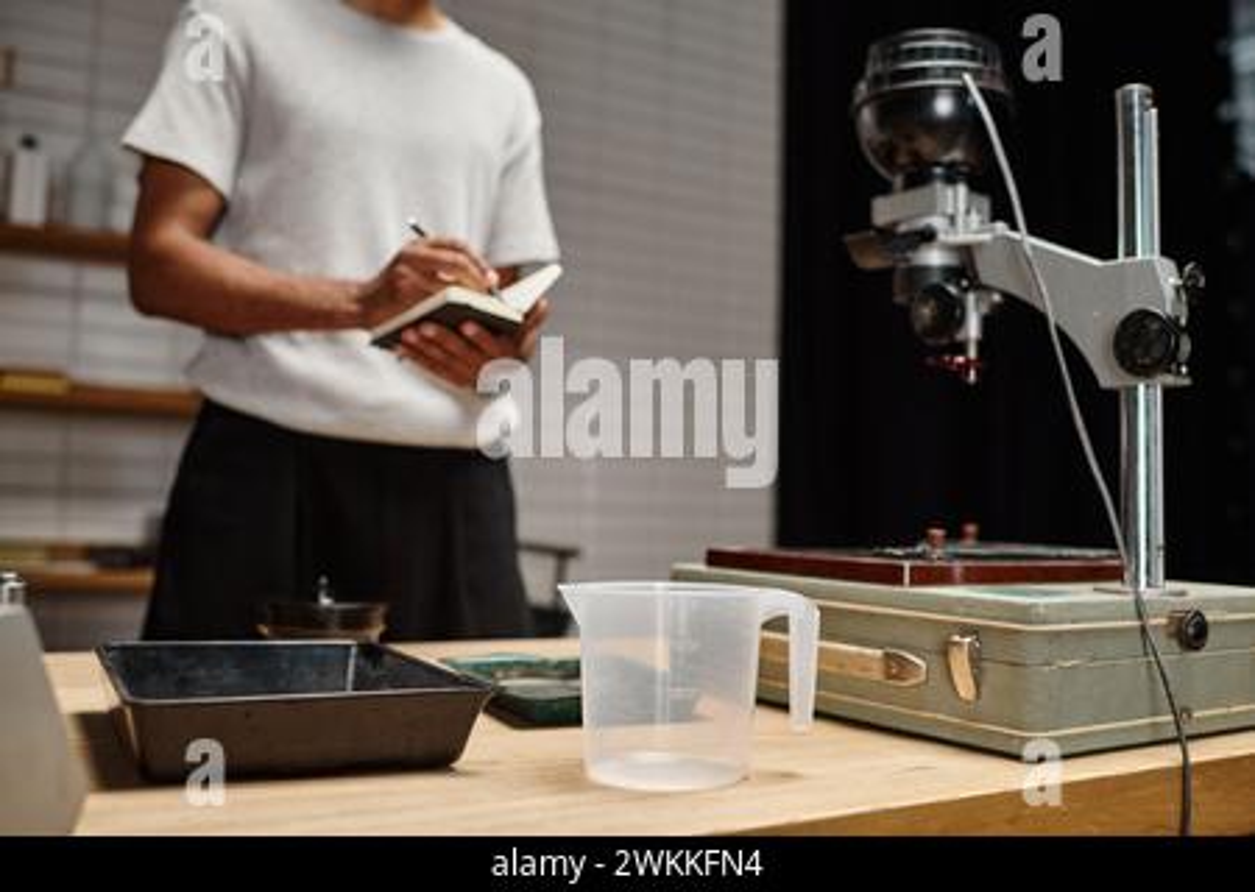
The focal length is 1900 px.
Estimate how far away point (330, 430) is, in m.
2.120
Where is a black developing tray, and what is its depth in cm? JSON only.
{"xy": [288, 706], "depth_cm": 124.9}
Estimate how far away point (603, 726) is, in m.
1.305
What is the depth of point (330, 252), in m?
2.190
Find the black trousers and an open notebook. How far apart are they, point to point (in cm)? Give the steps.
Black trousers: at (336, 533), depth ≈ 217.9 cm
Open notebook: at (472, 308), depth ≈ 185.9 cm
Difference across the image ≈ 29.9 cm
Depth difference = 217.9 - 185.9 = 32.0 cm
Total distance = √(difference across the image² + depth difference²) = √(29.9² + 32.0²) = 43.8 cm
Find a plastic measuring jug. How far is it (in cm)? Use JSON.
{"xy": [681, 678], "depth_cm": 130.3}
